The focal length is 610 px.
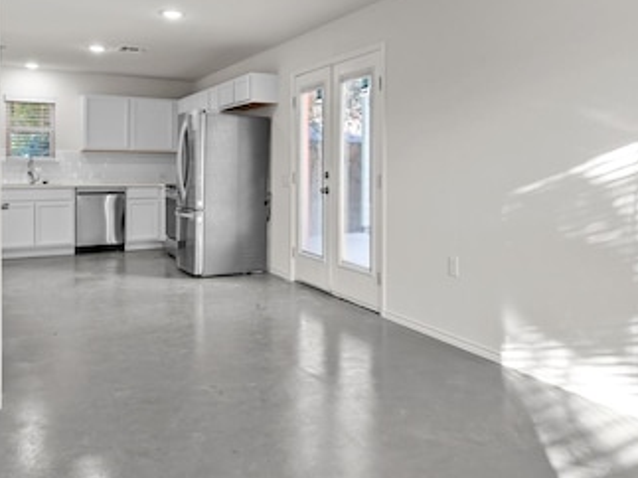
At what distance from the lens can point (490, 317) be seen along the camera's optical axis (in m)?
3.62

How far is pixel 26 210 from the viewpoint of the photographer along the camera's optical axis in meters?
7.45

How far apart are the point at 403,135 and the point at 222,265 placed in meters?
2.86

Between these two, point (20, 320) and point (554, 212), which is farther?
point (20, 320)

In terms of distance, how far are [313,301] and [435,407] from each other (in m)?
2.37

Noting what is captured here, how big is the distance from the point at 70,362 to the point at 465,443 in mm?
2287

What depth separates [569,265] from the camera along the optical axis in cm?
307

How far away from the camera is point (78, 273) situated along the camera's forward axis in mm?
6494

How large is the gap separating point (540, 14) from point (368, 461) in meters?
2.37

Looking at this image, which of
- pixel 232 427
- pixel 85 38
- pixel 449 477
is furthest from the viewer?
pixel 85 38

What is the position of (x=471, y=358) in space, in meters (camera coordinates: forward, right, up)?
(3.68, 0.91, -0.70)

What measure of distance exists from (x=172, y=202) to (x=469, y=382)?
5.29m

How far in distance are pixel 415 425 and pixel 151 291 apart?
347 centimetres

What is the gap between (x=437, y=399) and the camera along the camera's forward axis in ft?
10.0

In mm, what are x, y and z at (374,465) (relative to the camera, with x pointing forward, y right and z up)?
(2420, 216, -849)

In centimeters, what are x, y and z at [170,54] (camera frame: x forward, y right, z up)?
(669, -164, 207)

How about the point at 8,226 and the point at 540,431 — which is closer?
the point at 540,431

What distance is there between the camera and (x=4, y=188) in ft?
23.8

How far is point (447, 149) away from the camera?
3857 mm

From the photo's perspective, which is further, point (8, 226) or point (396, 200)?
point (8, 226)

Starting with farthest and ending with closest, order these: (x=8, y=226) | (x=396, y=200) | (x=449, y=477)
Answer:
(x=8, y=226) > (x=396, y=200) > (x=449, y=477)

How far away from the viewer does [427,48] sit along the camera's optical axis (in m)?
3.98

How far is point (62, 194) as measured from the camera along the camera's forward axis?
7673mm
